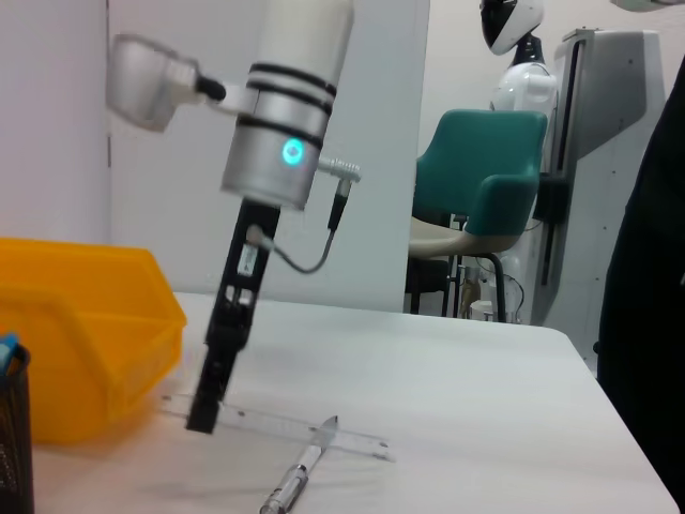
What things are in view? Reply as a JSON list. ["robot arm", "yellow bin", "clear ruler", "pen", "black mesh cup", "white table", "green chair", "white robot"]
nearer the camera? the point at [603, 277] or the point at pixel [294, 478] point at pixel [294, 478]
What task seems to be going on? A robot arm seems to be picking up or sorting stationery on a table.
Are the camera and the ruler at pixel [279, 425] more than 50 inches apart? No.
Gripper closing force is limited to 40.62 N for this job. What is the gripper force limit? 40.62 N
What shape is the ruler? It is a long, thin, flat rectangle.
